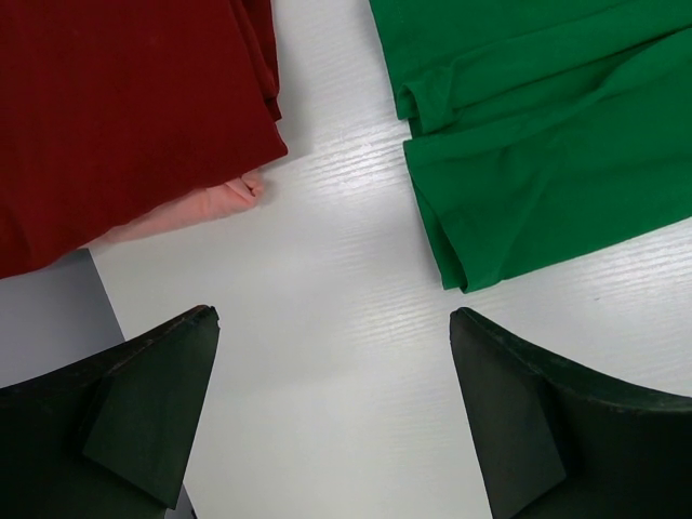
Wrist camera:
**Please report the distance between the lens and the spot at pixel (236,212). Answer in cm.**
29.4 cm

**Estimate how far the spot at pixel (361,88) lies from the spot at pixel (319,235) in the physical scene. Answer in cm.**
10.1 cm

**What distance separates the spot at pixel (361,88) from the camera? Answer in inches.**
10.7 in

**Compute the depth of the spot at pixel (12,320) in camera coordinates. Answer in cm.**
30.2 cm

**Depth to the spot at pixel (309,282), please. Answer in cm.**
31.0 cm

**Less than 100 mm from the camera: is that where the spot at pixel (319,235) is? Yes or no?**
No

